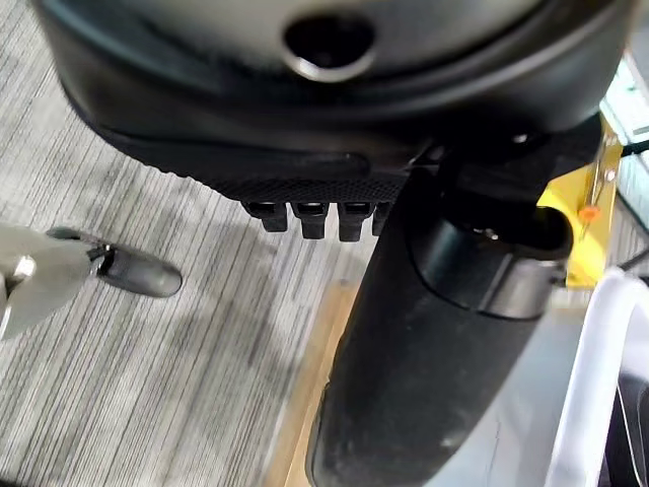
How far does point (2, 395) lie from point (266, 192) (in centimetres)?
59.7

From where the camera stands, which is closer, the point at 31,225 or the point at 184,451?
the point at 31,225

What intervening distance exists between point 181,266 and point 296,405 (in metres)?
0.329

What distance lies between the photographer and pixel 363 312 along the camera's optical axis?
76 millimetres

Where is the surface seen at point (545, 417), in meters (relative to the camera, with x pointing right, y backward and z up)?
(0.171, -0.259, -0.134)

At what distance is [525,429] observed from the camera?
0.267 metres

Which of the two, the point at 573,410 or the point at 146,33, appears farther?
the point at 573,410

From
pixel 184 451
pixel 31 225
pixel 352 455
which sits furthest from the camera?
pixel 184 451

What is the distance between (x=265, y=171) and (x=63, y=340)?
0.574m

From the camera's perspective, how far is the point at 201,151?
0.061m

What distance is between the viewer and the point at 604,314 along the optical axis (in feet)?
0.831

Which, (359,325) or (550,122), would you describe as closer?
(550,122)

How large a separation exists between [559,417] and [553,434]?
0.047 ft

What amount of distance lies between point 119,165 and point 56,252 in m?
0.244

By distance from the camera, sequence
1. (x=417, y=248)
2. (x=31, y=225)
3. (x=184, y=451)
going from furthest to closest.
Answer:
(x=184, y=451), (x=31, y=225), (x=417, y=248)

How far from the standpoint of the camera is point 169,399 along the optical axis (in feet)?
1.689

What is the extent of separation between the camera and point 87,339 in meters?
0.472

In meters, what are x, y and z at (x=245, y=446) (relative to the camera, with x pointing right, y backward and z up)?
(-0.171, -0.565, -0.345)

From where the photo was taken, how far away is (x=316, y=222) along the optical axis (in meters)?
0.197

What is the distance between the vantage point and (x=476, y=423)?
3.01 inches

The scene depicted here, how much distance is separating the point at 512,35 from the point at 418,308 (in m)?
0.049

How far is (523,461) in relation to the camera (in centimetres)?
25.5

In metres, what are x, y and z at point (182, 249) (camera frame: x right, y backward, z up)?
(-0.269, -0.527, 0.014)
